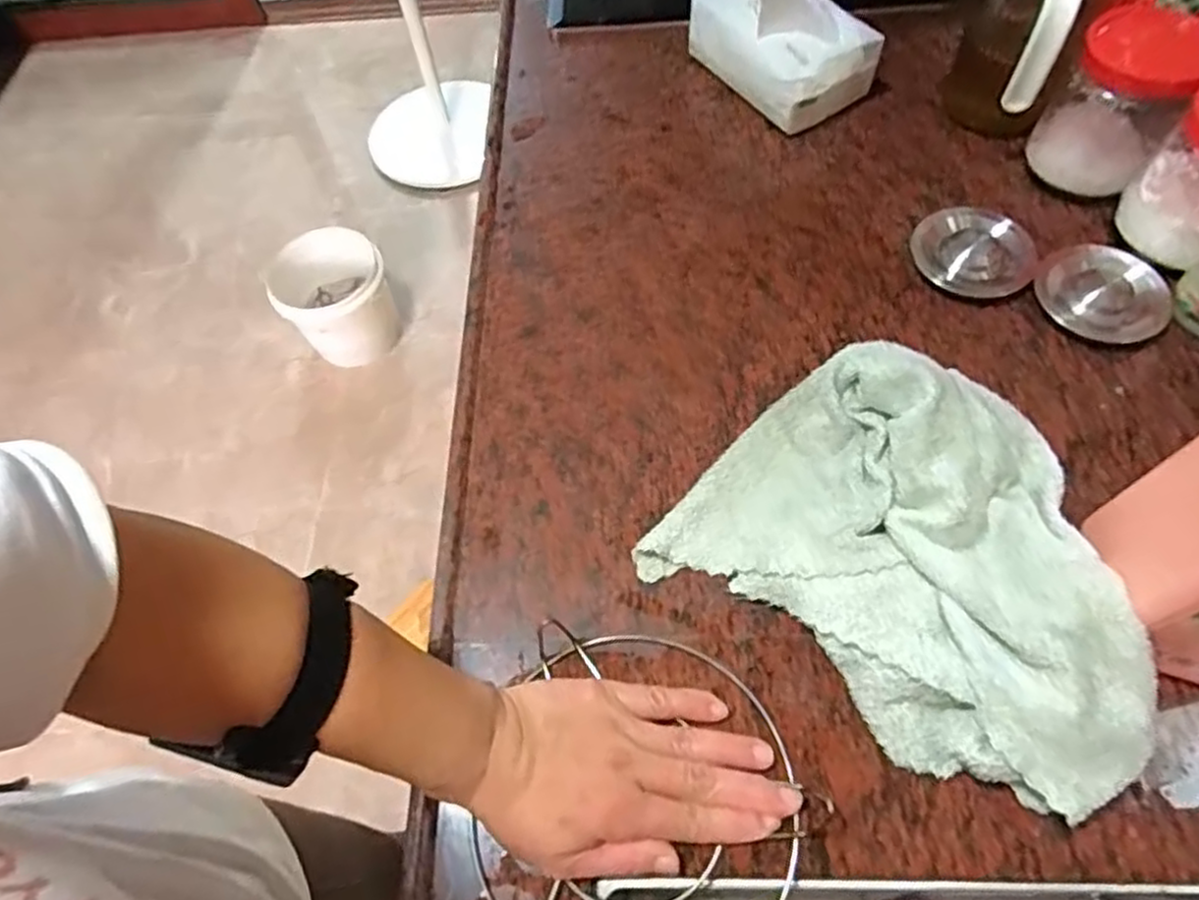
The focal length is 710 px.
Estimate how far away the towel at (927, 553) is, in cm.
40.1
